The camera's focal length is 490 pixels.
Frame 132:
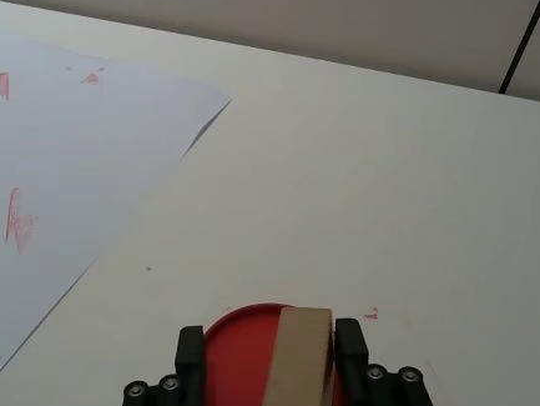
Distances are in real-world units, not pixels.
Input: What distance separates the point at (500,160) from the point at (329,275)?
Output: 13.7 centimetres
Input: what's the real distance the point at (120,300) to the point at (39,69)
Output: 20.5 centimetres
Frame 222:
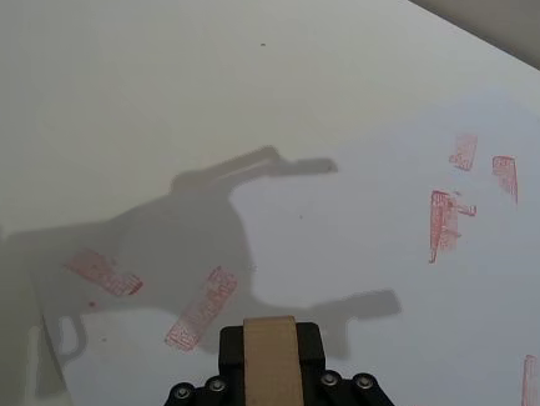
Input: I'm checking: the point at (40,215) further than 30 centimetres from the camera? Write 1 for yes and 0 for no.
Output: 0
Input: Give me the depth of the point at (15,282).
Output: 20.7 centimetres
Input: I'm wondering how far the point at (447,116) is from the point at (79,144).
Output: 21.0 centimetres
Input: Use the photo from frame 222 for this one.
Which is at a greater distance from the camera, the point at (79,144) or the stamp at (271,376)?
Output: the point at (79,144)
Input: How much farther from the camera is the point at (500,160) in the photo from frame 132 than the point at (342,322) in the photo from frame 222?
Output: 9.4 centimetres
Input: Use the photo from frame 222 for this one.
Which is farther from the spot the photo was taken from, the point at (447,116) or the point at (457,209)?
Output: the point at (447,116)
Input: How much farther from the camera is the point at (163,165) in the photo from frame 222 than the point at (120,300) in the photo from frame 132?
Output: 4.2 centimetres
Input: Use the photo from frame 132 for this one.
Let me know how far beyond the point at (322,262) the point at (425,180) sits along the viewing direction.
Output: 4.1 centimetres
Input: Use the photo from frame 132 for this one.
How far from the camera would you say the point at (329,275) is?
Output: 23.3 centimetres
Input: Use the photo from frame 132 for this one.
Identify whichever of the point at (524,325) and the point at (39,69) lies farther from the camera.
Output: the point at (39,69)
